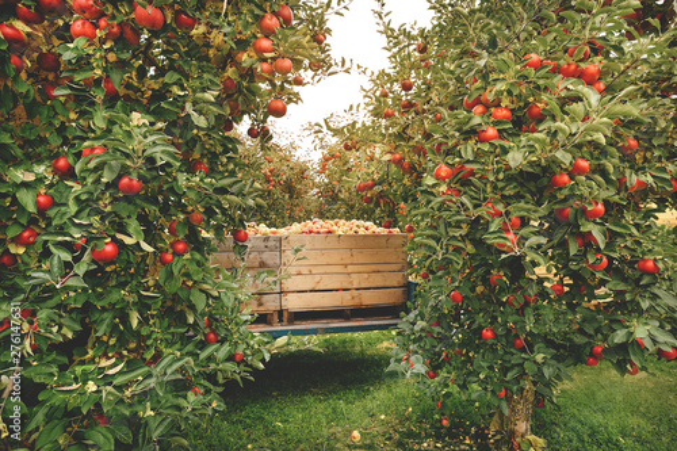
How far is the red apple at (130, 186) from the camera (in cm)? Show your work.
Opposite edges: (118, 185), (142, 185)
Physical size ≈ 8.1 cm
Size in the image = 142 - 118 = 24 px
Focal length ≈ 370 px
Distance = focal length * physical size / size in the image = 370 * 8.1 / 24 = 124.9 cm
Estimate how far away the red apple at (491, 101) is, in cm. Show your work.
Opposite edges: (488, 88), (497, 106)
Physical size ≈ 10.2 cm
Size in the image = sqrt((497 - 488)^2 + (106 - 88)^2) = 20 px
Distance = focal length * physical size / size in the image = 370 * 10.2 / 20 = 188.7 cm
